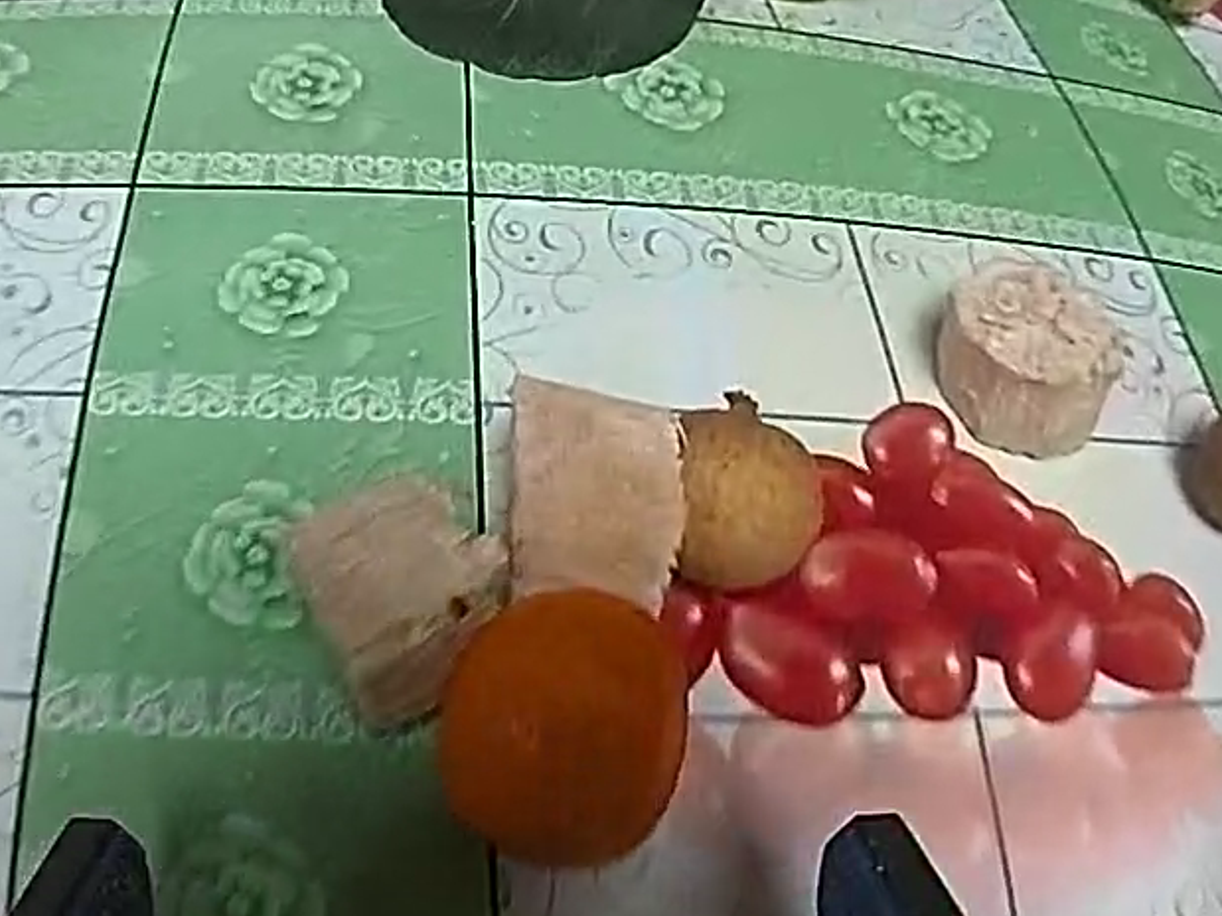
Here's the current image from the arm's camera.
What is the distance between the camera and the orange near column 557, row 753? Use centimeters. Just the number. 12.5
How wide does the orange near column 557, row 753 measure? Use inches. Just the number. 1.0
